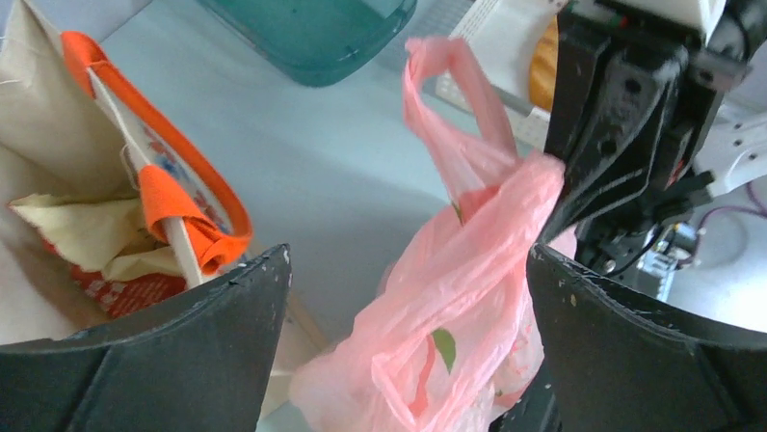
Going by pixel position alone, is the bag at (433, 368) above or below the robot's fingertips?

In the photo, the bag at (433, 368) is below the robot's fingertips.

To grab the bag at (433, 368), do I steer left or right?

Pretty sure it's right.

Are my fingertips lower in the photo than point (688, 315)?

No.

